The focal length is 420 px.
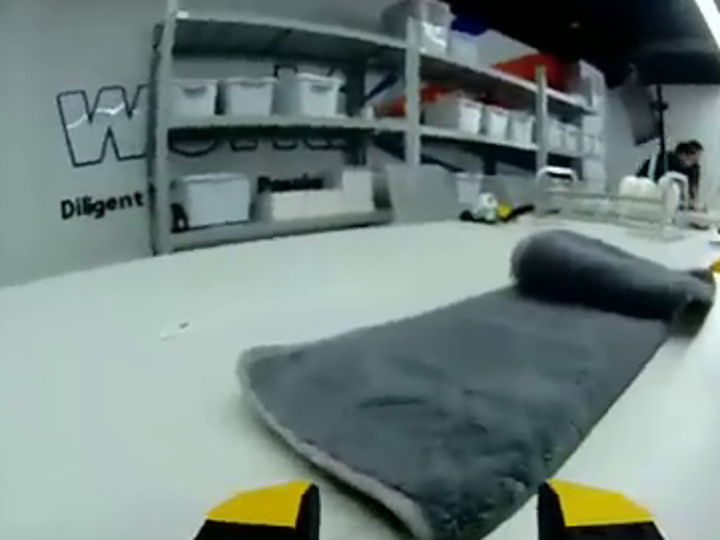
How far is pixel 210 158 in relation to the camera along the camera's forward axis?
2502mm

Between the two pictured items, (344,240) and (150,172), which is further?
(150,172)

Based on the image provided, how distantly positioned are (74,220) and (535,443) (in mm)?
2634

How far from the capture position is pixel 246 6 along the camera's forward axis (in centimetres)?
245.6

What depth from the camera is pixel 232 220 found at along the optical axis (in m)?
2.278

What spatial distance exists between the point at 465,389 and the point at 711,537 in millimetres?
141

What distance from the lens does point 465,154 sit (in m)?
3.709

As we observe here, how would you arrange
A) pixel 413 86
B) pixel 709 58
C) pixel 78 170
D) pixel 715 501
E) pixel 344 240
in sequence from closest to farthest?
pixel 715 501 < pixel 344 240 < pixel 78 170 < pixel 413 86 < pixel 709 58

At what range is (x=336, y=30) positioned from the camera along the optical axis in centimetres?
222.0

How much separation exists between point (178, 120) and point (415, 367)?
2.035 meters

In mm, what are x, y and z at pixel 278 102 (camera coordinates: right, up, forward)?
(-487, 949, 2257)

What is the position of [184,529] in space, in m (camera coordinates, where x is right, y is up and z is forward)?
(-0.070, -0.093, 0.126)

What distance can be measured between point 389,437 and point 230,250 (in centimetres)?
84.0

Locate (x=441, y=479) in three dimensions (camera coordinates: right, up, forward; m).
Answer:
(0.027, -0.074, 0.134)

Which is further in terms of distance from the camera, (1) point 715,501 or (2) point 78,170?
(2) point 78,170

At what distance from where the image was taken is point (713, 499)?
102 millimetres

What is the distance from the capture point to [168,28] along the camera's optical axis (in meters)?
1.652

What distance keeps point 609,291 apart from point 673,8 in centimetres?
481.9

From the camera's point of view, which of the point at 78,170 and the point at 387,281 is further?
the point at 78,170

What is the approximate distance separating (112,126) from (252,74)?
0.975 metres

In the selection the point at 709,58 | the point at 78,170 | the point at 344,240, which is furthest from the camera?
the point at 709,58

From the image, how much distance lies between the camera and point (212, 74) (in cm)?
241.3

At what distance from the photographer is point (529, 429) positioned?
161 mm
